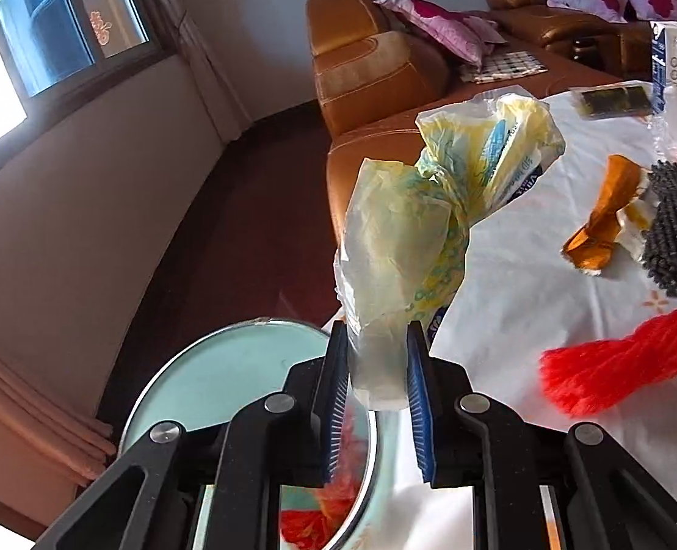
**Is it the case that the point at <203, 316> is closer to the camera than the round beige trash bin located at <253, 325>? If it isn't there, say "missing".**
missing

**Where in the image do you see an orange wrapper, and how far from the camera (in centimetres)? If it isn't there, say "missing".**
<601, 224>, 22.0 centimetres

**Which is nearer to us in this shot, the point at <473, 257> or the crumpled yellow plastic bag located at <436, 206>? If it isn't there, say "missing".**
the crumpled yellow plastic bag located at <436, 206>

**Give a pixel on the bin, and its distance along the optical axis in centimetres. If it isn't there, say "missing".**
<229, 376>, 33.6 centimetres

